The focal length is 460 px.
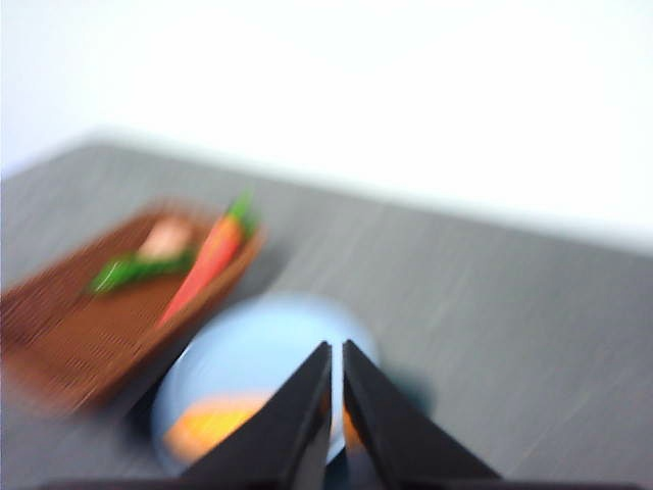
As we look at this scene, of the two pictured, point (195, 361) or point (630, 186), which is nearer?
point (195, 361)

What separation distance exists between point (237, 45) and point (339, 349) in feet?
2.486

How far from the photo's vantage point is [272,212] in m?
0.738

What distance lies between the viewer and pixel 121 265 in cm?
55.9

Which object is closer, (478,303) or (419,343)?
(419,343)

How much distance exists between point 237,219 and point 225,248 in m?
0.041

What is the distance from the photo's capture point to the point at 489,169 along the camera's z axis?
0.713 m

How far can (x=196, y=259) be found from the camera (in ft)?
1.954

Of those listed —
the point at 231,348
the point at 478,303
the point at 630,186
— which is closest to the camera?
the point at 231,348

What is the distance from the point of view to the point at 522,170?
0.694m

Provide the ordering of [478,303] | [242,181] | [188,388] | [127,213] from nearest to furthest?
[188,388] < [478,303] < [127,213] < [242,181]

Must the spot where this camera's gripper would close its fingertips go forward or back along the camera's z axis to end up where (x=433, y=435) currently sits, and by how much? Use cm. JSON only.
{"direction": "back", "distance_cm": 4.8}

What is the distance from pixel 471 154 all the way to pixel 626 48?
0.760ft

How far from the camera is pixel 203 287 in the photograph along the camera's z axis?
0.508 meters

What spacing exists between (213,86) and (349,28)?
0.285m

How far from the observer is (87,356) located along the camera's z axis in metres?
0.483

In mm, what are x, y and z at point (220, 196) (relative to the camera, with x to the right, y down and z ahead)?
(-193, -80, 779)

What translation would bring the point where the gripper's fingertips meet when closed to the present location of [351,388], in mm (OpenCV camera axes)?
(2, 0, -30)

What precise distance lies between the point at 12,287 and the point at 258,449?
52.2 centimetres

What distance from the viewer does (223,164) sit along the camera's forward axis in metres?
0.875

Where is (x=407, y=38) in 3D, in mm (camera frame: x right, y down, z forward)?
(103, -290, 652)

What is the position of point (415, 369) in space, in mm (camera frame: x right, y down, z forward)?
(85, 131, 482)

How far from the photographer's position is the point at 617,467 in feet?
1.293

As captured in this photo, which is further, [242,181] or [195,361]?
[242,181]

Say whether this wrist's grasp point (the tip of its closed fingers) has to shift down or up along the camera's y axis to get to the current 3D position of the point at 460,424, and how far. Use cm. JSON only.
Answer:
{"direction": "down", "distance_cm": 13.8}

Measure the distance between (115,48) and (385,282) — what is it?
26.93 inches

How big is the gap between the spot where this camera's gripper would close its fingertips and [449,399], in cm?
36.8
